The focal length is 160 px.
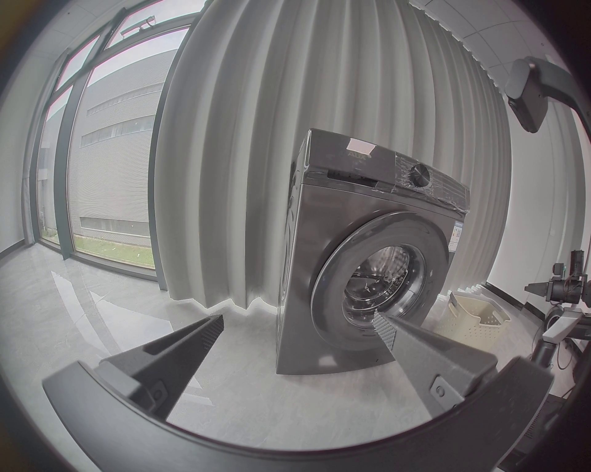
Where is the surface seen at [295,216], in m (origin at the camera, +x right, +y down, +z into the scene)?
(0.000, -0.046, 0.370)

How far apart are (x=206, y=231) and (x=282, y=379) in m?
0.72

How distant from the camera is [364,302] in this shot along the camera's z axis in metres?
0.54

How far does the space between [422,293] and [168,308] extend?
1247 millimetres

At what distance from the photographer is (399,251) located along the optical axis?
0.45 metres

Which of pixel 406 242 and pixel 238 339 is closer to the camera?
pixel 406 242

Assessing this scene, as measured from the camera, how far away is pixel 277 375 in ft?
1.70

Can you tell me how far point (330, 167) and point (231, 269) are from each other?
727 millimetres

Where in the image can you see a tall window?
(111,160)

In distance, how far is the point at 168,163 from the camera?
583 millimetres

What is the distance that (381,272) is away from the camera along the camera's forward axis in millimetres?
477

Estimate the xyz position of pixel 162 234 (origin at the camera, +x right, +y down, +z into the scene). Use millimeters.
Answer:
(-670, -6, 666)

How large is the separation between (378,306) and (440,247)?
30.4 centimetres

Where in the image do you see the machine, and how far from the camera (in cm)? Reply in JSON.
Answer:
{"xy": [298, 317], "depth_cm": 42.3}

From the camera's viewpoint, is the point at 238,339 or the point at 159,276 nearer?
the point at 238,339

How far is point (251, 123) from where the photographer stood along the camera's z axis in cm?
57.9

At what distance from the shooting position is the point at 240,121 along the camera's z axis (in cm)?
59.4

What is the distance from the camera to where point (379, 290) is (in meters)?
0.53

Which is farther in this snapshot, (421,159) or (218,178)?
(421,159)
